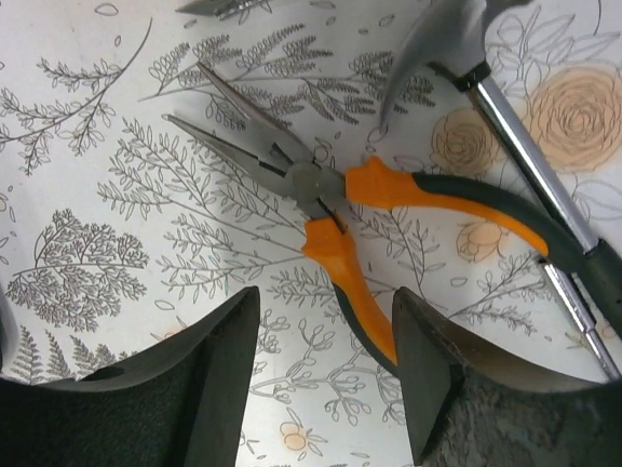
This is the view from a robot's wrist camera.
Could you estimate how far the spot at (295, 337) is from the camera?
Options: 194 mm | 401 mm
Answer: 194 mm
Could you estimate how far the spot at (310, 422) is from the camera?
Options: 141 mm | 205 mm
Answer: 205 mm
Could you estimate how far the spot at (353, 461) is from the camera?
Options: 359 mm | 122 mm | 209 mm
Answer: 209 mm
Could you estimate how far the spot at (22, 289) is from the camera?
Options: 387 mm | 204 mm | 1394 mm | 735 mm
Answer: 204 mm
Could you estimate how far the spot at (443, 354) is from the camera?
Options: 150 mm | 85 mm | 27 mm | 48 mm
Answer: 85 mm
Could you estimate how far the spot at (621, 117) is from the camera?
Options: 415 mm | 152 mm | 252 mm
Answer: 152 mm
